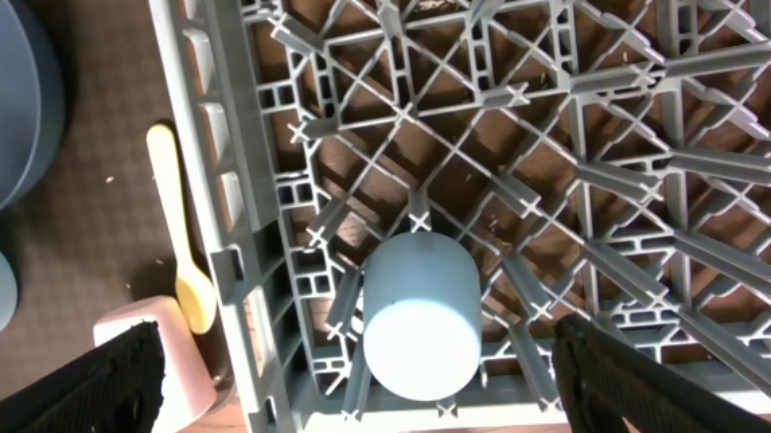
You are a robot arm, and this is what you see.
| the dishwasher rack seen at (623, 119) distance from viewpoint (inches) | 10.4 |
| alignment offset from the gripper's centerline to the dishwasher rack seen at (623, 119) (inches; positive means right and down) | 6.5, -0.2 |
